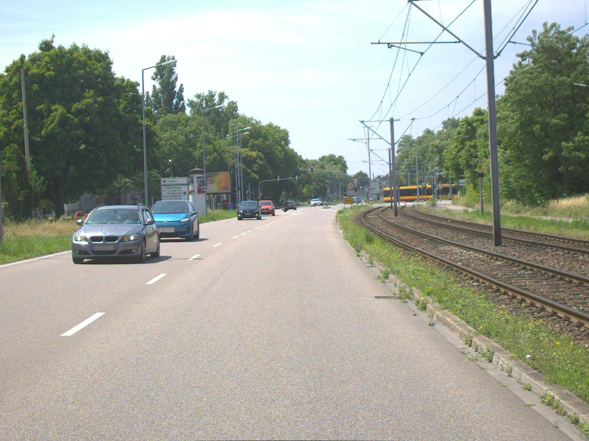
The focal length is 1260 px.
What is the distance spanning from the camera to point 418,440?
7982mm

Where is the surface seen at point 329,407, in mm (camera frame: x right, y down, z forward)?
(255, 1359, 9233)

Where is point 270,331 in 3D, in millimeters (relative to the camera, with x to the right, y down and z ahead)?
(-278, 1266, 14493)

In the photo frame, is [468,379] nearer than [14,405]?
No

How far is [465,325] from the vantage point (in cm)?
1454

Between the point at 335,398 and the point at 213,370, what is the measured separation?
1739 millimetres

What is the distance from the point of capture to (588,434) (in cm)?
756

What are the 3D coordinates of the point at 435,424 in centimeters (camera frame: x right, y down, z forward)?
(94, 136, 846)

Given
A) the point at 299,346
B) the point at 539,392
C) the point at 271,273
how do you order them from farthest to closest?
the point at 271,273
the point at 299,346
the point at 539,392

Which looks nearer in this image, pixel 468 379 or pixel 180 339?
pixel 468 379

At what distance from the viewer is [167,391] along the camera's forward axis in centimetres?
986

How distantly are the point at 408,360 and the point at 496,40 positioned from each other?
25.7 m

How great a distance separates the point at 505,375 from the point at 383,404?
1.98 m

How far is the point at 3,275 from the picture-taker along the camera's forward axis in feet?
81.1

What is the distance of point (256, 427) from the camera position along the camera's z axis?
8.36 metres

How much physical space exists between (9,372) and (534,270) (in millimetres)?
15595

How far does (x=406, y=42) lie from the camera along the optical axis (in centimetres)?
3616

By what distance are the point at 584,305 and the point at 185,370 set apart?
7.69 m

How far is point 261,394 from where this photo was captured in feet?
32.1

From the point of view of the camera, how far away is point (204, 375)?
10.7 m

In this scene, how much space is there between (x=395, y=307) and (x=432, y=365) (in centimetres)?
634

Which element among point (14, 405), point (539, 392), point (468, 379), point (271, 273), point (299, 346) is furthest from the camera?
point (271, 273)

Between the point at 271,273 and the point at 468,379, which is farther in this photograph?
the point at 271,273
